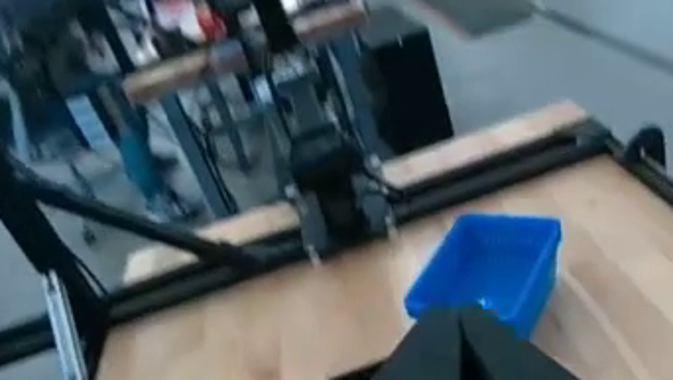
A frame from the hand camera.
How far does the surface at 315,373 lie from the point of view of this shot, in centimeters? 67.7 cm.
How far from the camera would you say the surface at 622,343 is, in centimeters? 56.7 cm.
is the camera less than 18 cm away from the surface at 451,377 Yes.
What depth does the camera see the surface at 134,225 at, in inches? 33.1 in.
